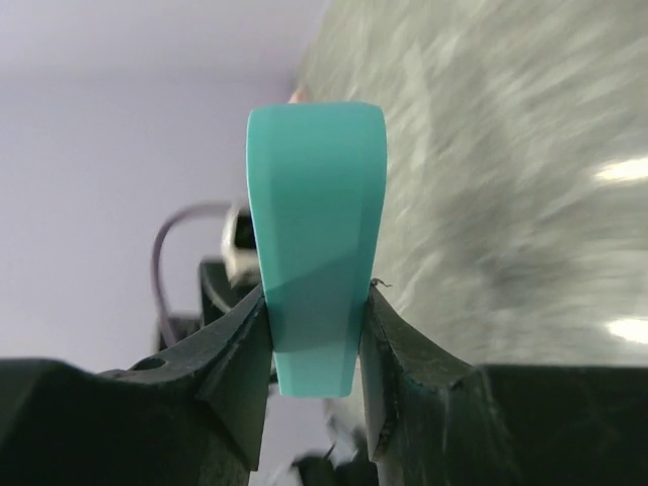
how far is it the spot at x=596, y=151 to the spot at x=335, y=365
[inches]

Roughly 8.5 inches.

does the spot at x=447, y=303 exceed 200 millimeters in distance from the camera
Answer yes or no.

Yes.

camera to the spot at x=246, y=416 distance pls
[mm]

It's 98 millimeters away.

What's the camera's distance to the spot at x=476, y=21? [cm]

About 32.6 centimeters.

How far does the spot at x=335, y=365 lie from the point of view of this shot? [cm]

Estimated at 14.1 centimeters.

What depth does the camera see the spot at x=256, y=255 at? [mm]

Roughly 349 millimeters.

